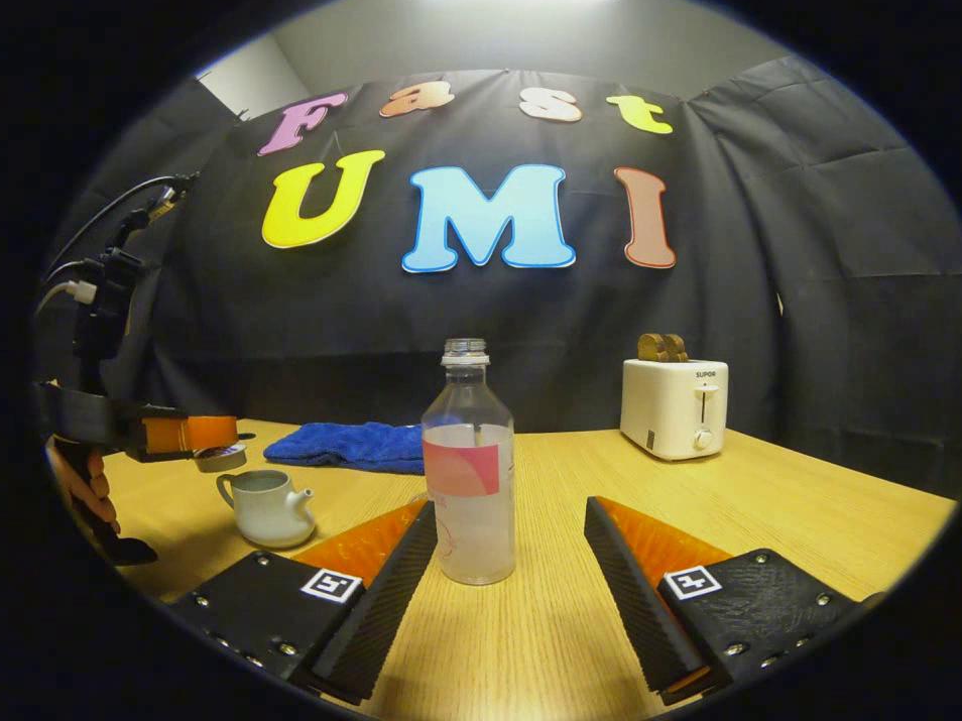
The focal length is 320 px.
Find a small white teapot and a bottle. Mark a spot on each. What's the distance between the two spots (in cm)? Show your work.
Small white teapot: pixel (272, 515), depth ≈ 17.6 cm
Bottle: pixel (465, 419), depth ≈ 17.7 cm
Difference in the image plane ≈ 19.1 cm
Depth difference = 17.7 - 17.6 = 0.1 cm
Total distance = sqrt(difference in the image plane^2 + depth difference^2) = sqrt(19.1^2 + 0.1^2) = 19.1 cm
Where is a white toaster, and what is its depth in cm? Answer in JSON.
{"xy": [672, 391], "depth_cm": 40.4}
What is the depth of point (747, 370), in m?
0.616
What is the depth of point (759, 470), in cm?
31.9
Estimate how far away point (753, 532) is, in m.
0.186
